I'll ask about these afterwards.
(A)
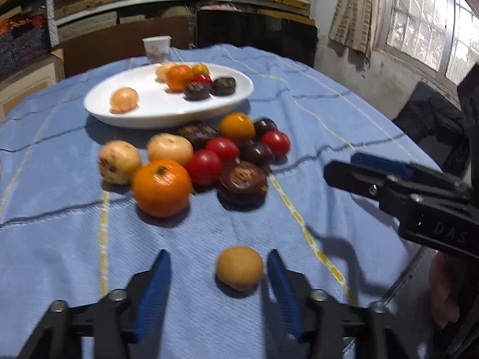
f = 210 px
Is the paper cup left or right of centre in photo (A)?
left
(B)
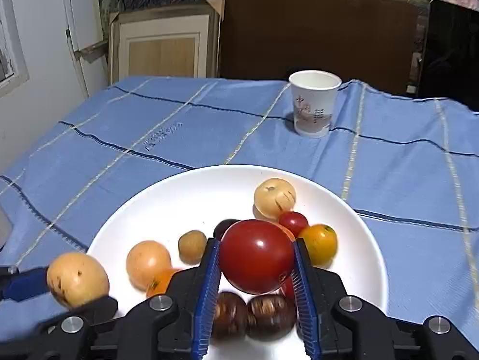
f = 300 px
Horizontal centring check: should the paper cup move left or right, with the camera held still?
left
